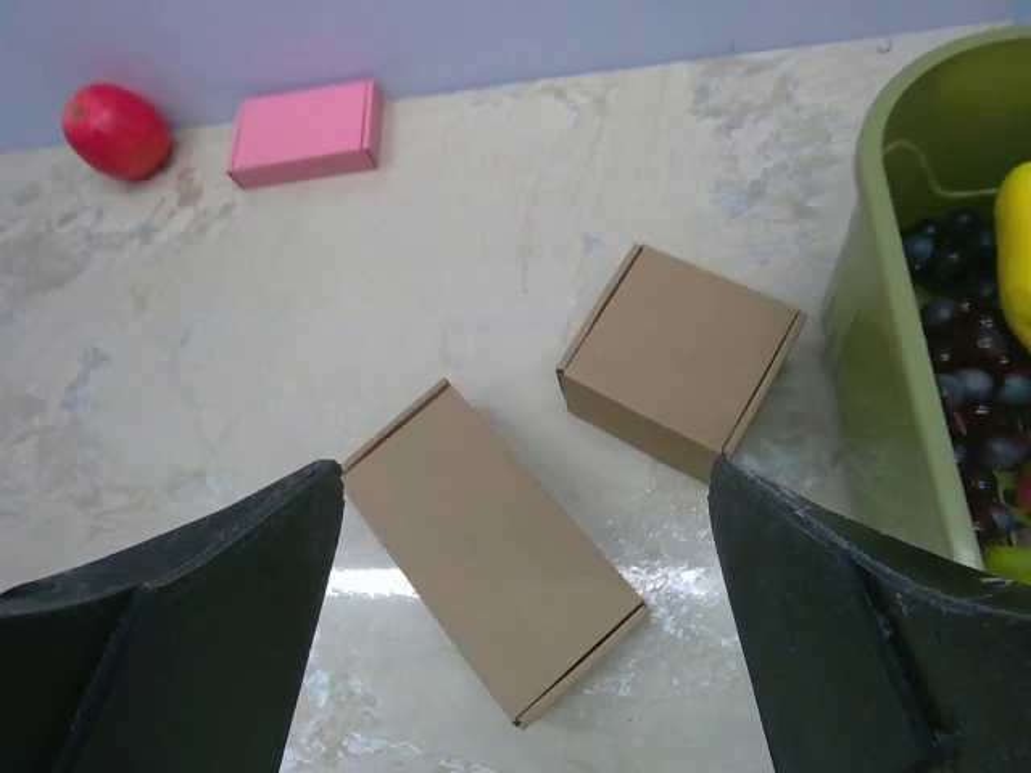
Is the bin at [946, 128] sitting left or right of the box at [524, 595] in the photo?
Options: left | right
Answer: right
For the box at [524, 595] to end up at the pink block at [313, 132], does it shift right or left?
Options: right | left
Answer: left
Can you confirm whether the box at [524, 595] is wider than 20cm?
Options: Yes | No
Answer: No
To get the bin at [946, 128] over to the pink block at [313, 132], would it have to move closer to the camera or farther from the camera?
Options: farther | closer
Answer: farther
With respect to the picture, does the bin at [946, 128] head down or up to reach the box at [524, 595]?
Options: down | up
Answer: down
